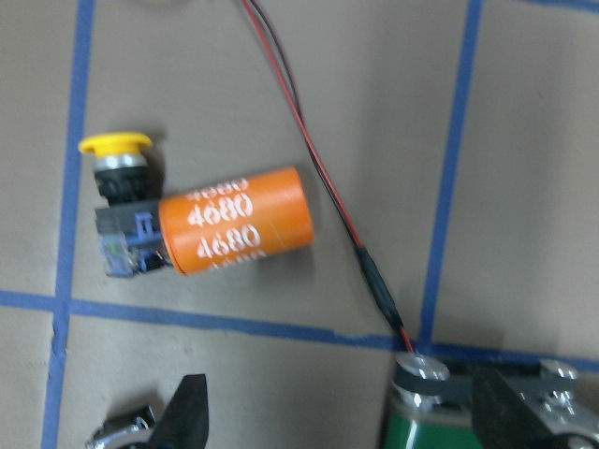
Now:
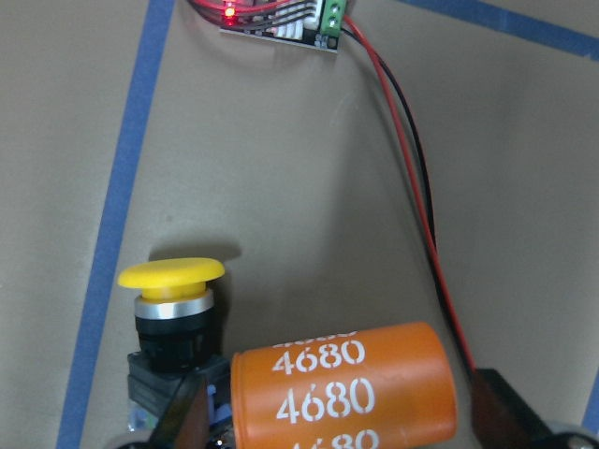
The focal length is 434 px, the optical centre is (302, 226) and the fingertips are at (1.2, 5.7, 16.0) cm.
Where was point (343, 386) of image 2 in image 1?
[234, 210]
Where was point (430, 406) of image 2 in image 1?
[294, 216]
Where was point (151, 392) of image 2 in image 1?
[109, 219]
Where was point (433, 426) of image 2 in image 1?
[298, 229]
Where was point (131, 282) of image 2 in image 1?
[87, 145]
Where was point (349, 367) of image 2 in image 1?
[238, 198]
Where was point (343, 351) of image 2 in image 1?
[234, 188]
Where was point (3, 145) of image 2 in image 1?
out of view
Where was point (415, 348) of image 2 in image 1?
[283, 183]
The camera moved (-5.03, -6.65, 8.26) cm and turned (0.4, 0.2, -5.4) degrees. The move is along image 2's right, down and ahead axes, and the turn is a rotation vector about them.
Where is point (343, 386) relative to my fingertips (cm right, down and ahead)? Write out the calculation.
Match in image 1: (234, 210)
Lens distortion: small
With the camera's turn undone = (234, 210) rotated by (-0.4, -0.2, 5.4) degrees = (234, 207)
Disparity in y = 207 - 386 = -179 px
Pixels from centre = 207 - 226 = -19 px
Depth = (focal length * move down - pixels from centre * move ahead) / disparity = (434 * (-6.65) - (-19) * 8.26) / (-179) = (-2886.1 - (-156.94)) / (-179) = -2729.16 / (-179) = 15.2 cm
Right of the camera = (x - centre x) * depth / focal length = (343 - 302) * 15.2 / 434 = 1.4 cm
Down from the camera = (y - centre y) * depth / focal length = (386 - 226) * 15.2 / 434 = 5.6 cm
From the fingertips = (right, down, depth) - fingertips = (1.4, 5.6, 15.2) - (1.2, 5.7, 16.0) = (0.2, -0.1, -0.8) cm
Between the fingers? yes
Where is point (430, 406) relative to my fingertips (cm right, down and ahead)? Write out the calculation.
Match in image 1: (294, 216)
Lens distortion: small
With the camera's turn undone = (294, 216) rotated by (-0.4, -0.2, 5.4) degrees = (293, 218)
Disparity in y = 218 - 406 = -188 px
Pixels from centre = 218 - 226 = -8 px
Depth = (focal length * move down - pixels from centre * move ahead) / disparity = (434 * (-6.65) - (-8) * 8.26) / (-188) = (-2886.1 - (-66.08)) / (-188) = -2820.02 / (-188) = 15.0 cm
Right of the camera = (x - centre x) * depth / focal length = (430 - 302) * 15.0 / 434 = 4.4 cm
Down from the camera = (y - centre y) * depth / focal length = (406 - 226) * 15.0 / 434 = 6.2 cm
From the fingertips = (right, down, depth) - fingertips = (4.4, 6.2, 15.0) - (1.2, 5.7, 16.0) = (3.2, 0.5, -1.0) cm
Between the fingers? maybe
